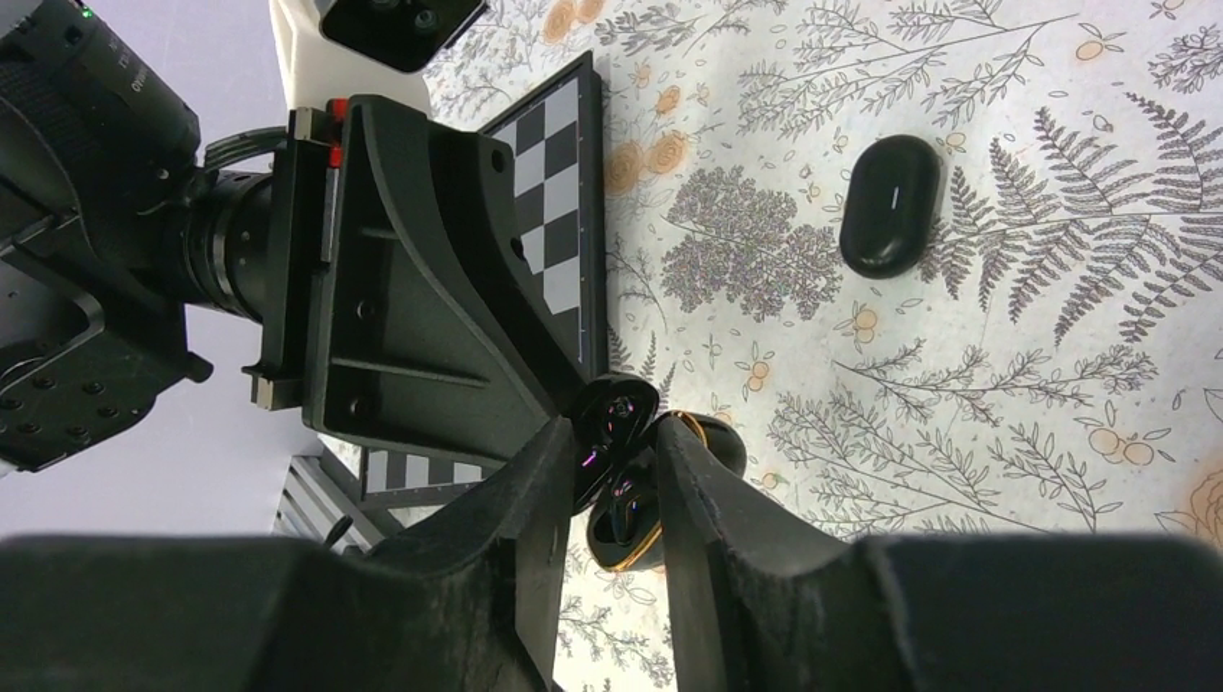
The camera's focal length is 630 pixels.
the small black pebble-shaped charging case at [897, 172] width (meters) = 0.04
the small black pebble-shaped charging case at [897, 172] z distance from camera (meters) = 0.28
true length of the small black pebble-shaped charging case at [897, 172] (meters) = 0.06
